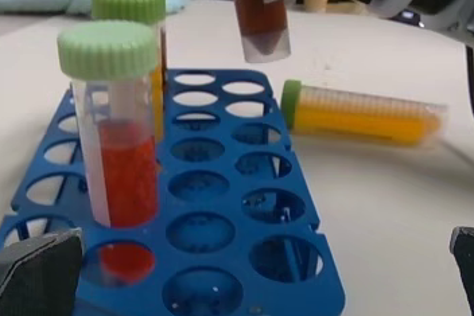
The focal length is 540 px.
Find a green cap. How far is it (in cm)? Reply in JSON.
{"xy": [94, 50], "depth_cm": 17.2}
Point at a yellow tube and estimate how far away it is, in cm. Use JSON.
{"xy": [314, 110], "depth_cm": 38.5}
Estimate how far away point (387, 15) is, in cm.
28.1
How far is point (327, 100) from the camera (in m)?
0.389
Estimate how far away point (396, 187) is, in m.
0.323
